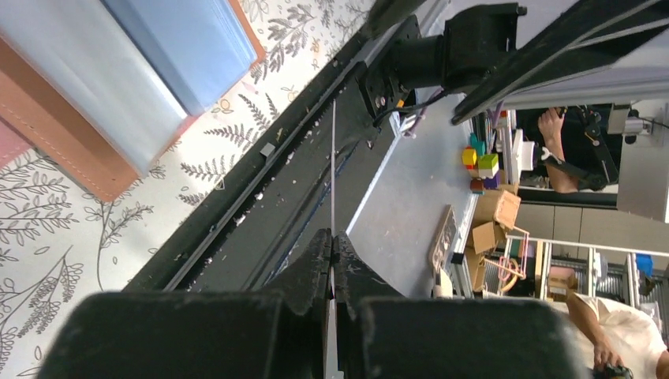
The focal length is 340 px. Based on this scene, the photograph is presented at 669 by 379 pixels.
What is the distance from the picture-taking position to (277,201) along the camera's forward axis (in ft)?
0.964

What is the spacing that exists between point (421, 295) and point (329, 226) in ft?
1.091

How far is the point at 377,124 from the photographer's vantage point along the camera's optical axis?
42.0 cm

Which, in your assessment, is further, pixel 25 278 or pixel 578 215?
pixel 578 215

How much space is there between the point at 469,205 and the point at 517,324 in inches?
35.39

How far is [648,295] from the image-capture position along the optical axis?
335.6 cm

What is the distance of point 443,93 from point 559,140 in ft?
3.527

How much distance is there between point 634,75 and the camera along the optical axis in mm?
551

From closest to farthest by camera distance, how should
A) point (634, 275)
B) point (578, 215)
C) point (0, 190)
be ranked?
1. point (0, 190)
2. point (634, 275)
3. point (578, 215)

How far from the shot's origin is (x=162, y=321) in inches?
1.27

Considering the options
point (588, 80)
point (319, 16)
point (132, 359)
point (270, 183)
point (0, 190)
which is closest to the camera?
point (132, 359)

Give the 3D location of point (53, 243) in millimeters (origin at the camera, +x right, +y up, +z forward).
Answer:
(-139, -25, 165)

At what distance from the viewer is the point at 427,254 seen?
2.036ft

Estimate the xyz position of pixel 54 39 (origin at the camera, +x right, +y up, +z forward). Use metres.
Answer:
(-0.131, 0.071, 0.156)

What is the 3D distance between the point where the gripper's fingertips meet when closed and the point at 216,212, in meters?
0.130

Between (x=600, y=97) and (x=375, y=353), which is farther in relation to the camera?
(x=600, y=97)

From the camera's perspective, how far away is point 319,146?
33.8 cm

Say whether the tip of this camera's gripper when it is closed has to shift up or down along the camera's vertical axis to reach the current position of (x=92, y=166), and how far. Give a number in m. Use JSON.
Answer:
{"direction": "up", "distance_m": 0.033}

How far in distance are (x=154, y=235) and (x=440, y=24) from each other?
1.919ft

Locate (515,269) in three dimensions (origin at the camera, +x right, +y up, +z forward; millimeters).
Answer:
(1998, -851, 3753)

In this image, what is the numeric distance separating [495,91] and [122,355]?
0.114m

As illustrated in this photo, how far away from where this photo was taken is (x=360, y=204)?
410 millimetres

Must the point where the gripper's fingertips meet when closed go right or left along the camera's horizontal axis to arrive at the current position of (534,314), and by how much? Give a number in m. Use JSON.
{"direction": "right", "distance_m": 0.021}

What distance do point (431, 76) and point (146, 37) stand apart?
32.9 cm

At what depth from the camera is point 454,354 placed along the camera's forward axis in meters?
0.030

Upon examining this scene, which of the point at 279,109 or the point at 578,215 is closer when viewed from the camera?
the point at 279,109

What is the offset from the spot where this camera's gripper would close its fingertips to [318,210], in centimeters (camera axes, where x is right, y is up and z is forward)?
(-1.6, 0.1, 19.1)
